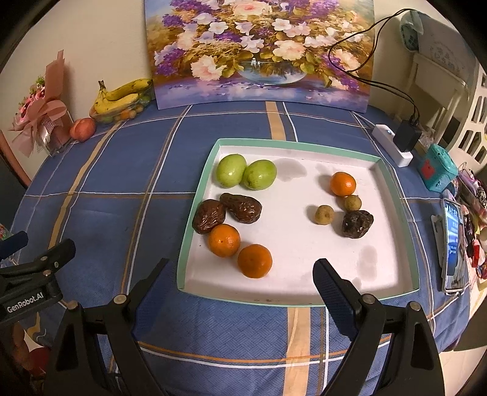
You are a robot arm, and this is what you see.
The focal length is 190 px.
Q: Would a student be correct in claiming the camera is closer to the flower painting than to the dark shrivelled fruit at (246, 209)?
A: no
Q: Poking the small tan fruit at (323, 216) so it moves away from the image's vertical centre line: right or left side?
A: left
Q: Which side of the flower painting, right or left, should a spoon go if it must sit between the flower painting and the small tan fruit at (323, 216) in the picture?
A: right
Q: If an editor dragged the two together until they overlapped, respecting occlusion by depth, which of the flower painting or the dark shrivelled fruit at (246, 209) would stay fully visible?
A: the dark shrivelled fruit
